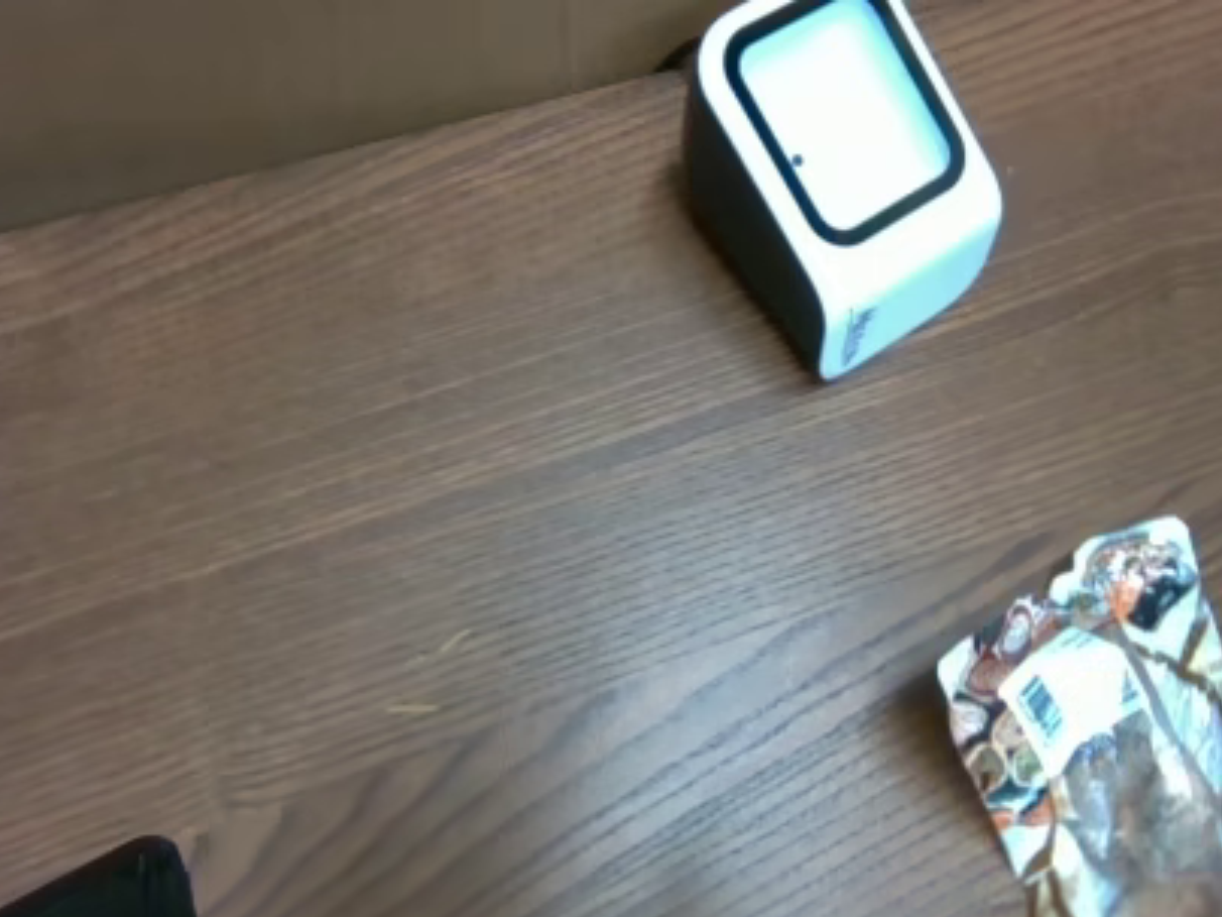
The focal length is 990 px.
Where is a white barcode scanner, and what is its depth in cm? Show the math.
Location: (845, 192)
Endpoints: (713, 235), (951, 97)
Size in the image = √((951 - 713)² + (235 - 97)²) = 275 px
Actual size ≈ 10.3 cm
Distance from the camera = focal length · actual size / size in the image = 990 · 10.3 / 275 = 37.1 cm
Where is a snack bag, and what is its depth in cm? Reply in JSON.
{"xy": [1105, 736], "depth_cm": 37.5}
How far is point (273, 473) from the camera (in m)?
0.38
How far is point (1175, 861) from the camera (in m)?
0.37
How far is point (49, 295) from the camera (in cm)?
38.7
